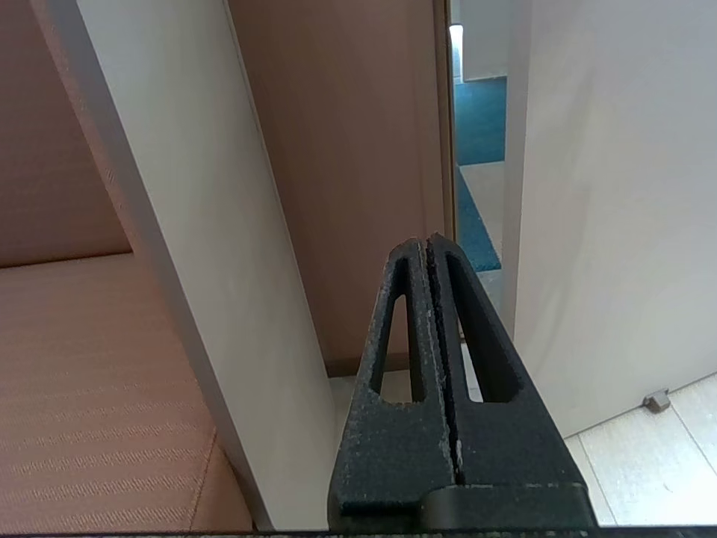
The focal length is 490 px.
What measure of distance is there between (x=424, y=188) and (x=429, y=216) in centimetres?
5.4

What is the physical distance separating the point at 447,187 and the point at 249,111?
33.7 cm

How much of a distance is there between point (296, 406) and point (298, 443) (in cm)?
5.0

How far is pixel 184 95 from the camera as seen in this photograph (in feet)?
1.532

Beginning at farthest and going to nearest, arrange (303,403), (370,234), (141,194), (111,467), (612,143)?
(370,234), (303,403), (612,143), (111,467), (141,194)

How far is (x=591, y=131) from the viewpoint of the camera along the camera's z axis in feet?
1.817

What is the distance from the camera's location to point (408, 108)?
815 mm

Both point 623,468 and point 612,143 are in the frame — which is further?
point 623,468

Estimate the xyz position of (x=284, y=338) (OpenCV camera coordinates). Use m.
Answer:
(-0.102, 0.097, 0.690)

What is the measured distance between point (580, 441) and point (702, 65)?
612mm

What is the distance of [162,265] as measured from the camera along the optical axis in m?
0.394

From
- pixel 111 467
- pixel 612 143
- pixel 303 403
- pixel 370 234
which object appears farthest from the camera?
pixel 370 234

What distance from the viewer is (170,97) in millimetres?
436

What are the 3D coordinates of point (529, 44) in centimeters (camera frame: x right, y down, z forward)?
(17.5, -22.9, 49.2)

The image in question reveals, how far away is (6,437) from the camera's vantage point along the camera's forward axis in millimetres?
522

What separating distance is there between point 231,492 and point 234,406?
85 millimetres

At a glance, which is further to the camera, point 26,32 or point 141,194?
point 26,32

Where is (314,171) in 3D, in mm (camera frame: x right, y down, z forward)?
(-75, -169, 859)

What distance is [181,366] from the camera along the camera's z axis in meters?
0.566

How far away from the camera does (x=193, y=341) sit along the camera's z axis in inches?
16.66

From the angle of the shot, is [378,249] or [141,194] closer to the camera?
[141,194]

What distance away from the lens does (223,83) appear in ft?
1.941

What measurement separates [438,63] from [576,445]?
67.7 centimetres
